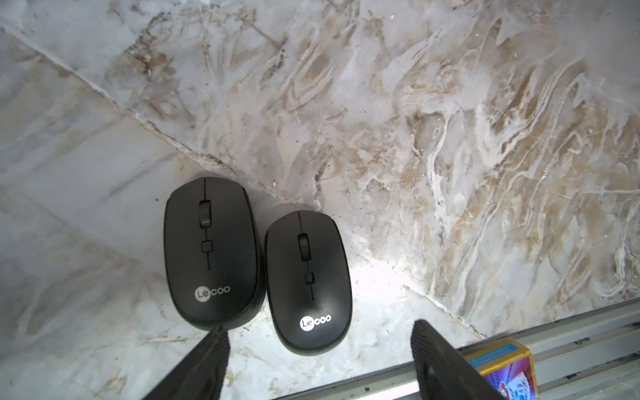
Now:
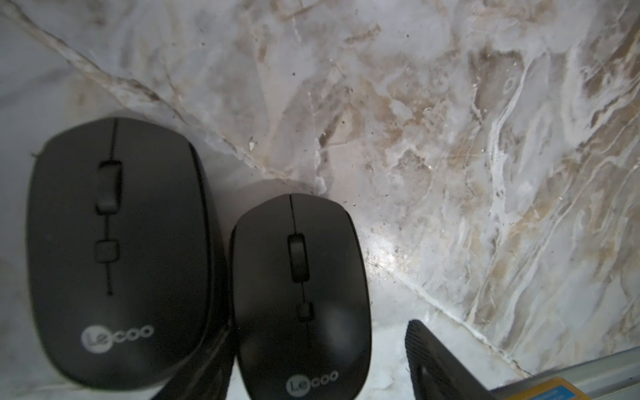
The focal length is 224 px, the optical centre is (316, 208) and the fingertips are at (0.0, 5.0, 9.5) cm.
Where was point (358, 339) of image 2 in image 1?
[343, 295]
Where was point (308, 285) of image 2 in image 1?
[311, 262]
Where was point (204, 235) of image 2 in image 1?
[253, 237]
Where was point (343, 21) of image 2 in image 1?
[324, 108]
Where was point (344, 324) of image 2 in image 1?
[333, 286]
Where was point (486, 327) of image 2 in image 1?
[444, 298]
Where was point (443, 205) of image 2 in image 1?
[400, 212]
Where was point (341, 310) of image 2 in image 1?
[331, 277]
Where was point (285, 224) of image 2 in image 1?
[296, 228]
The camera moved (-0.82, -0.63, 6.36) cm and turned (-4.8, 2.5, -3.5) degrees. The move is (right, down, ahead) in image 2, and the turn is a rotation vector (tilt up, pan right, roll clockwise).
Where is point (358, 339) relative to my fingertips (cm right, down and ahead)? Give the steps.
Same point in image 1: (343, 295)
Lens distortion: small
With the camera's turn undone = (343, 295) rotated by (4.8, -2.5, 3.5) degrees = (328, 275)
Parallax in y = 275 - 339 = -64 px
Pixels from centre = 275 - 208 = 67 px
Depth = (focal length * move down - pixels from centre * move ahead) / parallax = (224 * (-0.63) - 67 * 6.36) / (-64) = (-141.12 - 426.12) / (-64) = -567.24 / (-64) = 8.9 cm
Right of the camera ≈ 1.7 cm
Down from the camera ≈ 4.8 cm
Offset = (right, down, depth) - fingertips = (1.7, 4.8, 8.9) - (0.0, 5.0, 9.5) = (1.7, -0.2, -0.6) cm
Between the fingers? yes
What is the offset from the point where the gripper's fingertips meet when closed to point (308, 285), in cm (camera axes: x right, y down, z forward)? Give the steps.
Same point in image 1: (311, 262)
Lens distortion: small
With the camera's turn undone = (311, 262) rotated by (4.8, -2.5, 3.5) degrees = (299, 242)
Parallax in y = 242 - 285 = -43 px
Pixels from centre = 242 - 208 = 34 px
Depth = (focal length * move down - pixels from centre * move ahead) / parallax = (224 * (-0.63) - 34 * 6.36) / (-43) = (-141.12 - 216.24) / (-43) = -357.36 / (-43) = 8.3 cm
Right of the camera ≈ -0.3 cm
Down from the camera ≈ 2.7 cm
Offset = (right, down, depth) - fingertips = (-0.3, 2.7, 8.3) - (0.0, 5.0, 9.5) = (-0.3, -2.3, -1.2) cm
Between the fingers? no
